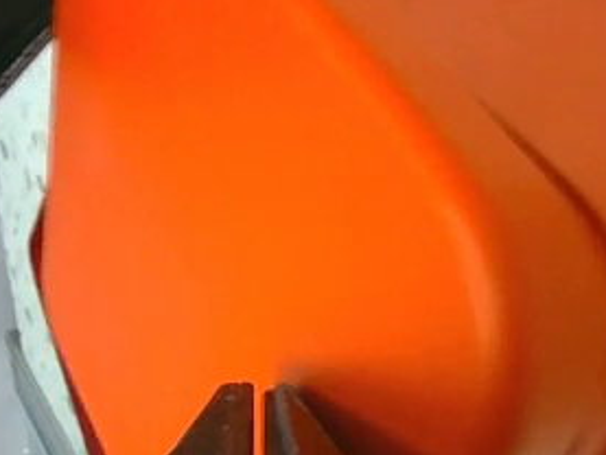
- point-to-point distance the point at x=62, y=38–the point at x=368, y=20 (cm): 14.2
- camera-to-point at x=261, y=60 distance (cm): 13.5
- the point at x=125, y=272 depth value (cm): 21.1
